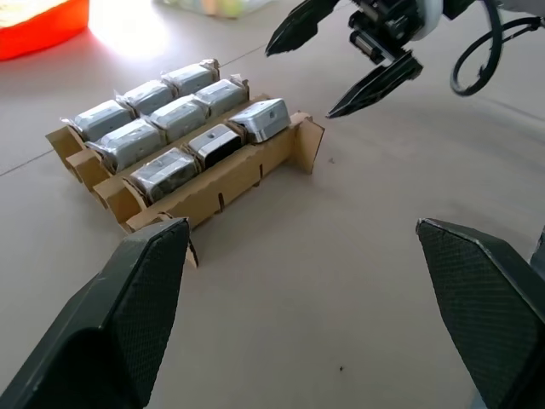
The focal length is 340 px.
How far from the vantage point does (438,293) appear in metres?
0.092

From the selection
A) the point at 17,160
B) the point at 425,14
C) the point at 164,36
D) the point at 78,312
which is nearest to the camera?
the point at 78,312

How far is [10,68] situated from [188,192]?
357 mm

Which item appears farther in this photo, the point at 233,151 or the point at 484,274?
the point at 233,151

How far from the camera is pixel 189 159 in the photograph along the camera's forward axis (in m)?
0.244

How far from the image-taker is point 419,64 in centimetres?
25.5

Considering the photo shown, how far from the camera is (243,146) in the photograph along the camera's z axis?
0.900 feet

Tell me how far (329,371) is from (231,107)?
227 mm

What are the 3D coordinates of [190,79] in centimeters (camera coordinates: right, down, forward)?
(-7.6, -11.7, 31.0)

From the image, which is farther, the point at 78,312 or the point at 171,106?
the point at 171,106

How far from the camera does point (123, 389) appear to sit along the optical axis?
0.064 meters

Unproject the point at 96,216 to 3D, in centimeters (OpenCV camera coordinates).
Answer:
(-14.1, 0.8, 26.7)

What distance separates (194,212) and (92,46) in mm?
358

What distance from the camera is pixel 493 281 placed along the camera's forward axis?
0.068 metres

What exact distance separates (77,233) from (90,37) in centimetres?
36.0

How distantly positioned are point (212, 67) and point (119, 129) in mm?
114

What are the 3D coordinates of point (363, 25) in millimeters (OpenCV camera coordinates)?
(73, -144, 264)

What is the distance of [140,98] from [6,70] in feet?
0.826

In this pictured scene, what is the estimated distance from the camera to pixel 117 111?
0.282m

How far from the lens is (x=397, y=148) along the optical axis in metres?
0.326

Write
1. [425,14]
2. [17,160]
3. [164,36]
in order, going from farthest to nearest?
[164,36], [17,160], [425,14]

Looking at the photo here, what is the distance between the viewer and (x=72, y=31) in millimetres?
462

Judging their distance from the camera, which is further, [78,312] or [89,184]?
[89,184]
